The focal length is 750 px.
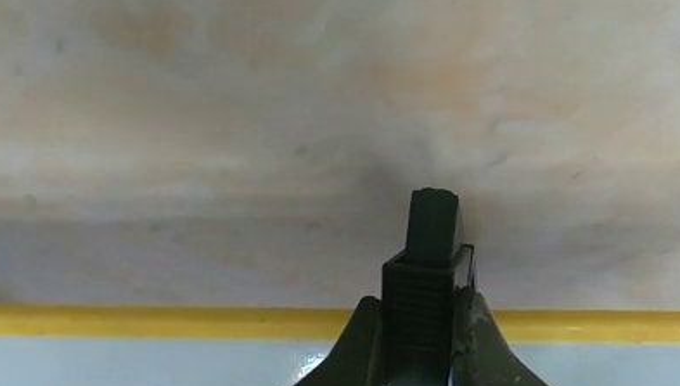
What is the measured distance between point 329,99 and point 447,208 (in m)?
0.029

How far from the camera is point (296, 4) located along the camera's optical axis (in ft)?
0.388

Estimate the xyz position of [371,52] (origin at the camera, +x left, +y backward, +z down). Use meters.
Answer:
(-0.006, -0.127, -0.023)

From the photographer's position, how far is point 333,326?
0.504 ft

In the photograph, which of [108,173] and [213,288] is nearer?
[108,173]

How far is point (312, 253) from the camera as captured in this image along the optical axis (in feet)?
0.647

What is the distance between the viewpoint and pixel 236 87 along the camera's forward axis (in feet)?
0.453

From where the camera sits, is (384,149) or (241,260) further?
(241,260)

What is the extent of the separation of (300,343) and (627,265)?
0.302 ft

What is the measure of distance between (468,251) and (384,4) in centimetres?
6.2

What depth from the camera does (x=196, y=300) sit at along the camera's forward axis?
231 millimetres

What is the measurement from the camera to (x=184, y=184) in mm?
170

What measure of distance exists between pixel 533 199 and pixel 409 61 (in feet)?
0.178

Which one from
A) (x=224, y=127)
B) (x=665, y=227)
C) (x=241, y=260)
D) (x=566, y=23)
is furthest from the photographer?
(x=241, y=260)

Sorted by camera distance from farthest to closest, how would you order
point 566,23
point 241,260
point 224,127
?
point 241,260, point 224,127, point 566,23

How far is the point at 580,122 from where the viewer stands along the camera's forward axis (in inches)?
5.45

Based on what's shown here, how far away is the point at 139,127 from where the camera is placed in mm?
152

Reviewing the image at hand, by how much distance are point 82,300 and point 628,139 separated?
0.170 metres

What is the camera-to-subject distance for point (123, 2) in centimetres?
12.1

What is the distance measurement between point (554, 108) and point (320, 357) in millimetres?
69

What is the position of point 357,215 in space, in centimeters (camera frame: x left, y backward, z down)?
(-0.4, -17.7, 0.5)

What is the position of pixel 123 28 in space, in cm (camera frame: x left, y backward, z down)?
(3.5, -12.7, -2.7)

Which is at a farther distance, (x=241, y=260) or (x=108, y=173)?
(x=241, y=260)
